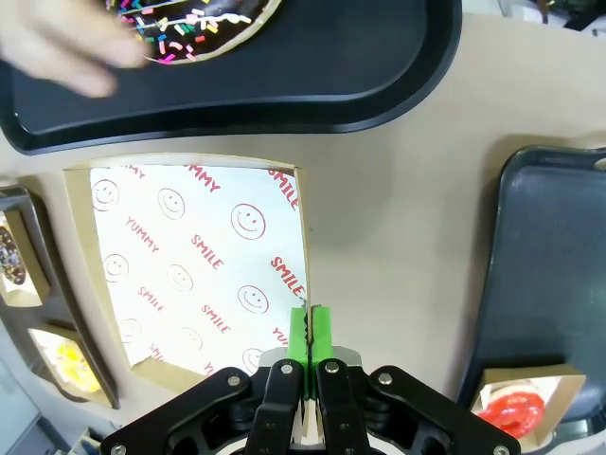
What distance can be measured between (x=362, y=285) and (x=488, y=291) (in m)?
0.113

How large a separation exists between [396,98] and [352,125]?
0.123ft

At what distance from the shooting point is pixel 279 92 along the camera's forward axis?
9.59 inches

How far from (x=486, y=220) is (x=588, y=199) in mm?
105

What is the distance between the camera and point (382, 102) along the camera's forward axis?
0.225 m

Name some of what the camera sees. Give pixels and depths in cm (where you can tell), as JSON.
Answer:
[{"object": "dark purple sprinkled donut", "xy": [194, 17], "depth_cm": 22.0}, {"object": "empty paper-lined cardboard box", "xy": [200, 266]}]

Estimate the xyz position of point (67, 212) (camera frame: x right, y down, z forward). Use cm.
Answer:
(-28.7, -2.7, 34.1)

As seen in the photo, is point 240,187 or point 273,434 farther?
point 240,187

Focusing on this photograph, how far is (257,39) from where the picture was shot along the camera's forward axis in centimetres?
22.8

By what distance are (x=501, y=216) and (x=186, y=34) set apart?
0.286 meters

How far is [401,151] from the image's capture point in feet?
0.809

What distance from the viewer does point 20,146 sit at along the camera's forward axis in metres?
0.300

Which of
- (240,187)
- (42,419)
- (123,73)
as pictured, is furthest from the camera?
(42,419)

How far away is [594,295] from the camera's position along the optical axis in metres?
0.258

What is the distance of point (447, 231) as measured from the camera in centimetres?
26.5

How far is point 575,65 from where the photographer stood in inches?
7.30

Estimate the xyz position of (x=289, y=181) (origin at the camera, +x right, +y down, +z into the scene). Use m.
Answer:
(-0.007, -0.020, 0.128)

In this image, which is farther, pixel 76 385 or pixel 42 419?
pixel 42 419
